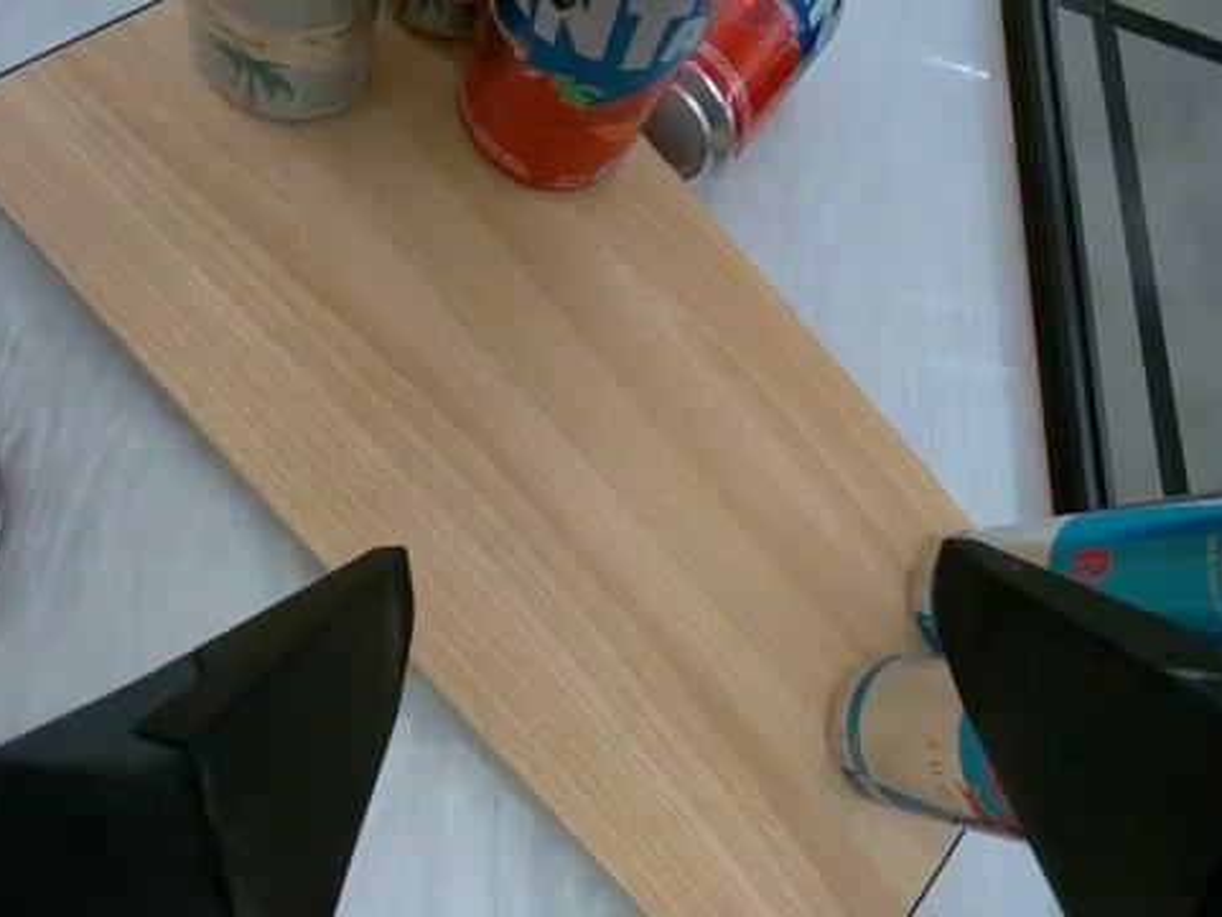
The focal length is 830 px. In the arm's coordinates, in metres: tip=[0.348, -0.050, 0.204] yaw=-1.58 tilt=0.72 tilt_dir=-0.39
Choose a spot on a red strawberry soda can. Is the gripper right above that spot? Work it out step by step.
Red strawberry soda can: at (576, 62)
Going straight down, the gripper lands at: (467, 660)
Gap right in the picture ≈ 0.008 m
Gap up in the picture ≈ 0.157 m
Picture right, in the arm's axes = (cos(yaw), sin(yaw)) = (cos(-1.58), sin(-1.58)) = (-0.009, -1.000)
Picture up, in the arm's axes = (-sin(yaw), cos(yaw)) = (1.000, -0.009)
Move = gap right * picture right + gap up * picture up = 0.008 * (-0.009, -1.000) + 0.157 * (1.000, -0.009) = (0.157, -0.009) m
New position = tip + move = (0.348, -0.050) + (0.157, -0.009) = (0.505, -0.059) m
Length of the move = sqrt(0.157^2 + (-0.009)^2) = 0.157 m
Lined up (within 0.02 m)? 0.157 >= 0.02, so no
